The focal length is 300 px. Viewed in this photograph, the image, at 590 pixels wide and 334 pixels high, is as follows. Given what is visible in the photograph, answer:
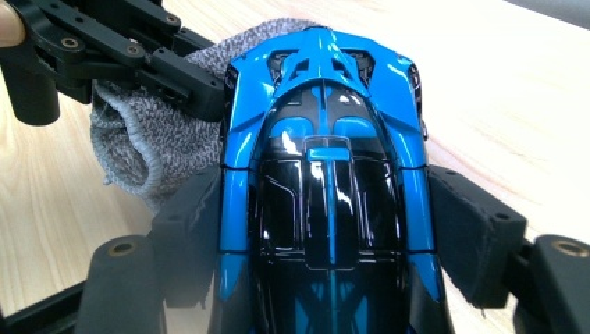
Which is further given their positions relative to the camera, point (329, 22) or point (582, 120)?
point (329, 22)

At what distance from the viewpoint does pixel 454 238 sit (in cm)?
7.4

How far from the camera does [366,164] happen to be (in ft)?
0.265

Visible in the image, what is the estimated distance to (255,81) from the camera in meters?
0.091

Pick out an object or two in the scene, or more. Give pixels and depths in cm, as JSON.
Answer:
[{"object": "car", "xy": [327, 181], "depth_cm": 8.0}, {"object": "cloth", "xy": [139, 146], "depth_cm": 13.1}]

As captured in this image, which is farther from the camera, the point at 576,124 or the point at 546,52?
the point at 546,52

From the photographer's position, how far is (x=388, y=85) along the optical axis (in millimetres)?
87

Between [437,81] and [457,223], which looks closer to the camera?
[457,223]

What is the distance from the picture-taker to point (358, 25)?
0.350m

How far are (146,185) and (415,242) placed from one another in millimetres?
115

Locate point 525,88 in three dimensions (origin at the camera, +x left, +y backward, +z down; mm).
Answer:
(-208, -270, -71)

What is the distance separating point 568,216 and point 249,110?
0.232 meters

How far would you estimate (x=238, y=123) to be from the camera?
3.40 inches

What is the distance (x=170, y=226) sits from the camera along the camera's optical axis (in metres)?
0.059

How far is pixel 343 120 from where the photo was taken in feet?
0.275

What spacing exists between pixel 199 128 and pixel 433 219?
0.370 ft

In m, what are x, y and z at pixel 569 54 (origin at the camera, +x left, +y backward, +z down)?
(-0.265, -0.290, -0.108)

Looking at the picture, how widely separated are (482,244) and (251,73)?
7.5 centimetres
